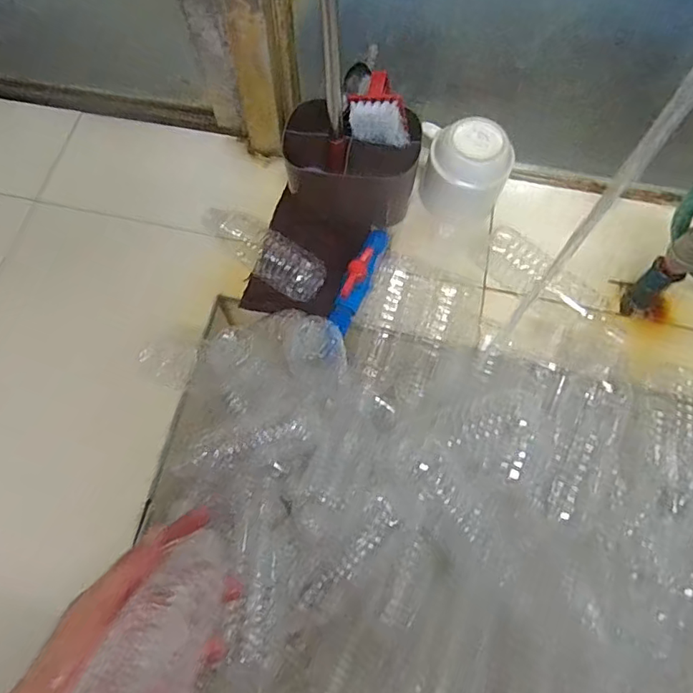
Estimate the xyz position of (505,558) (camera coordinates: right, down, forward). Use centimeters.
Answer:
(14.4, 19.2, 54.3)

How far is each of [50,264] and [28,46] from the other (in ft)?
1.053

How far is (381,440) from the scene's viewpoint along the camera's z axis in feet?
1.952

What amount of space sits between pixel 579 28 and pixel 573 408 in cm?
36.9

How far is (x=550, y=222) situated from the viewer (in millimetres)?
698

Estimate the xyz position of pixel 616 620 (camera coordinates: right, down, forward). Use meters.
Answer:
(0.224, 0.225, 0.510)

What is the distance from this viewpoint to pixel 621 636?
50.7 centimetres

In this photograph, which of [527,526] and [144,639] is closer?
[144,639]

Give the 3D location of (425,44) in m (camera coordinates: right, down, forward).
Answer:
(0.084, -0.329, 0.536)

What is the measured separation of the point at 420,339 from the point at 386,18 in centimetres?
34.3

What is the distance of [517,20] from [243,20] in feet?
0.907

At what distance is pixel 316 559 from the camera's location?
1.862 ft

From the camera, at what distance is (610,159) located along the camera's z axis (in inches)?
24.86

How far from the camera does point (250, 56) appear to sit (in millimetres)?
534

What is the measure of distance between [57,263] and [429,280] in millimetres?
492

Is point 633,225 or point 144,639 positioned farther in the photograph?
point 633,225

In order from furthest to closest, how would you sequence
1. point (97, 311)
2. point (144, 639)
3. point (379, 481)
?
point (97, 311), point (379, 481), point (144, 639)

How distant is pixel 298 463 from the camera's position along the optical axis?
60.2 centimetres

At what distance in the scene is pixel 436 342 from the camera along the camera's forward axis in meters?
0.588

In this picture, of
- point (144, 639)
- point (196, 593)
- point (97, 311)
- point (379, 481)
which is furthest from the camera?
point (97, 311)

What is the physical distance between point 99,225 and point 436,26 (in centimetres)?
49.9

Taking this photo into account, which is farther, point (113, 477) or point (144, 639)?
point (113, 477)

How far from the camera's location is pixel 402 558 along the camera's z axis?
552mm
